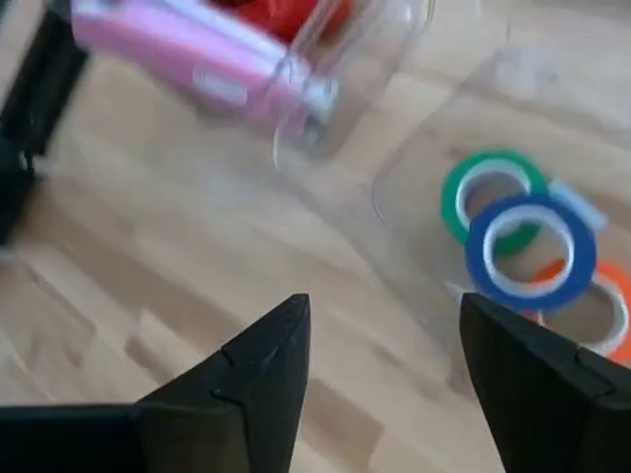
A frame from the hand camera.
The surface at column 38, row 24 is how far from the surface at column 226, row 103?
344mm.
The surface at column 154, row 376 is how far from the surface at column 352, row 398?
180mm.
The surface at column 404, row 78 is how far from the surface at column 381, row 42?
36mm.
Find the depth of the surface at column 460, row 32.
286mm.
